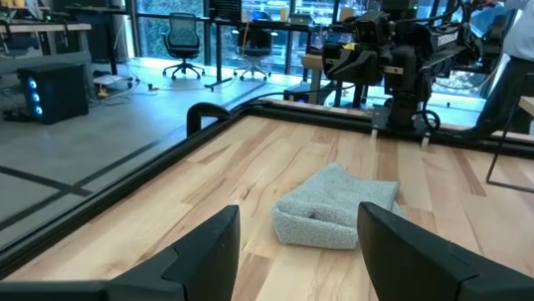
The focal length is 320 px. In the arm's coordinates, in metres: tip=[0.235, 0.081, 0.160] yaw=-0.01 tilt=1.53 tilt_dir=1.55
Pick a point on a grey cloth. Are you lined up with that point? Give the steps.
Grey cloth: pixel (316, 211)
Going straight down, the gripper lands: below the picture
Offset right in the picture ≈ 0.055 m
Offset up in the picture ≈ 0.226 m
Picture right, in the arm's axes = (cos(yaw), sin(yaw)) = (cos(-0.01), sin(-0.01)) = (1.000, -0.010)
Picture up, in the arm's axes = (-sin(yaw), cos(yaw)) = (0.010, 1.000)
Move = offset right * picture right + offset up * picture up = 0.055 * (1.000, -0.010) + 0.226 * (0.010, 1.000) = (0.057, 0.225) m
New position = tip + move = (0.235, 0.081) + (0.057, 0.225) = (0.292, 0.306) m
Length of the move = sqrt(0.057^2 + 0.225^2) = 0.232 m
Lined up (within 0.02 m)? 0.232 >= 0.02, so no
